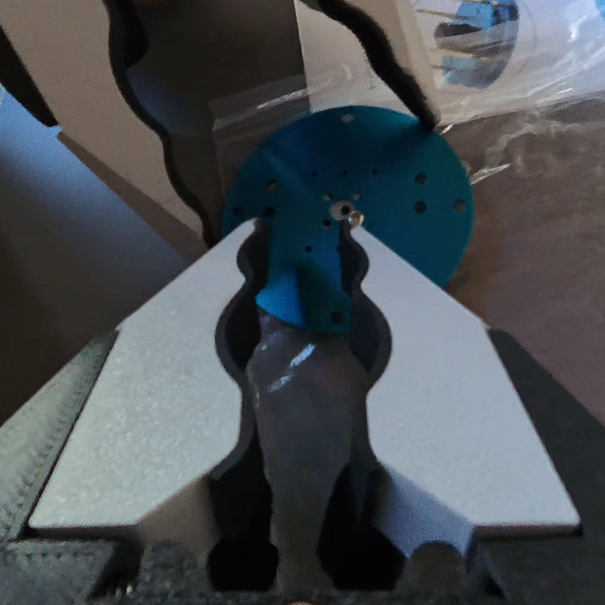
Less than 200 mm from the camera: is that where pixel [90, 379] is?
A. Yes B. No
A. Yes
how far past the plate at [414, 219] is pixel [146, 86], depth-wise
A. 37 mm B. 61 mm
A. 37 mm
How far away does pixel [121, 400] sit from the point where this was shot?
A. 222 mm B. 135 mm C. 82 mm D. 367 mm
C. 82 mm
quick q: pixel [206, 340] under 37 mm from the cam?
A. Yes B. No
B. No
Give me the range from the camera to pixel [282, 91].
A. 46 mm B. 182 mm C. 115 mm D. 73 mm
B. 182 mm
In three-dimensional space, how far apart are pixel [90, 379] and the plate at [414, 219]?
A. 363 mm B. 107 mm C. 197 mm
B. 107 mm
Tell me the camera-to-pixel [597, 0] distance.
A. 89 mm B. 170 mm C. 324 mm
B. 170 mm
